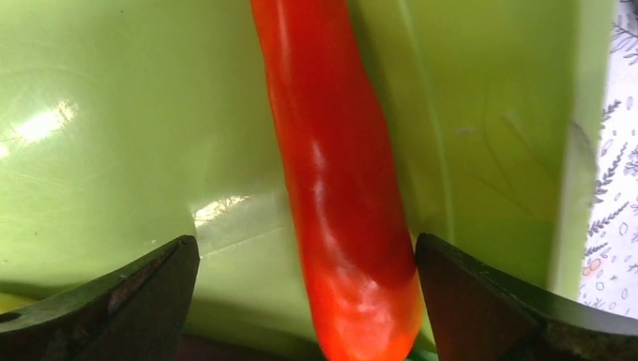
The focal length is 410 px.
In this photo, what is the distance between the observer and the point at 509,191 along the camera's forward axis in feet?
0.31

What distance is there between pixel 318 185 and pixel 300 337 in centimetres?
11.5

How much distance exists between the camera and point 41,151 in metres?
0.13

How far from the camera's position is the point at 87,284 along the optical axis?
0.10m

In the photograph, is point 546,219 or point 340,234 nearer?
point 546,219

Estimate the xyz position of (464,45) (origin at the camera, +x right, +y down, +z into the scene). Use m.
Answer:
(0.032, -0.029, 0.090)

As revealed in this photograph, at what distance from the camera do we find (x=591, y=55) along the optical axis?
0.07m

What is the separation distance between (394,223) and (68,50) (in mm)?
109

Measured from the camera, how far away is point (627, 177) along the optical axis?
0.739ft

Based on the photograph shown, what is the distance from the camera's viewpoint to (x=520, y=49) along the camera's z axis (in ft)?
0.25

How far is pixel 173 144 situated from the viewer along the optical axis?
0.454 ft

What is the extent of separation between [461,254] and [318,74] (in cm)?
6.4

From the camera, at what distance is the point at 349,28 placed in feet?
0.36

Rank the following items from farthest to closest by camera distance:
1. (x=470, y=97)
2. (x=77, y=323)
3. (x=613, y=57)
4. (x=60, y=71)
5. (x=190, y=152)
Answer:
(x=613, y=57)
(x=190, y=152)
(x=60, y=71)
(x=470, y=97)
(x=77, y=323)

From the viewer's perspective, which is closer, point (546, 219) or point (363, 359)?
point (546, 219)

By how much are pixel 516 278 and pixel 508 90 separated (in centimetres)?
4.6

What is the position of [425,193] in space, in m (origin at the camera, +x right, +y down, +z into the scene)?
(0.034, 0.004, 0.131)

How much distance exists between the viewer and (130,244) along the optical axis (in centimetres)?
14.9

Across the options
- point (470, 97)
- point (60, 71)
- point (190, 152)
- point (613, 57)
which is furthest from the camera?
point (613, 57)

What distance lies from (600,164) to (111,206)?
233 mm

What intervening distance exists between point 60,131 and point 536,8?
13.1cm

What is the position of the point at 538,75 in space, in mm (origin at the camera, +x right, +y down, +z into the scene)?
(40, -19, 75)
